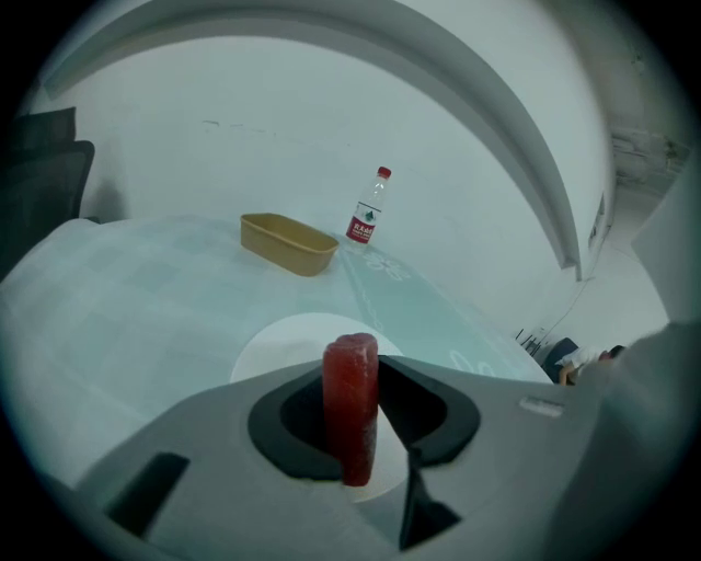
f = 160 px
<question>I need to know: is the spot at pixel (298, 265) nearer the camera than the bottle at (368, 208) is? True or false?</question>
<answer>true</answer>
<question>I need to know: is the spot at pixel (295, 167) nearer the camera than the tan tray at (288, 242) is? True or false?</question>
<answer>false</answer>
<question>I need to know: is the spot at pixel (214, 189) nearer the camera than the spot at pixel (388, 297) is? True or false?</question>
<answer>false</answer>
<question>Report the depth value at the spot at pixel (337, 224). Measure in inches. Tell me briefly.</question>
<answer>I'd estimate 21.7 in.</answer>
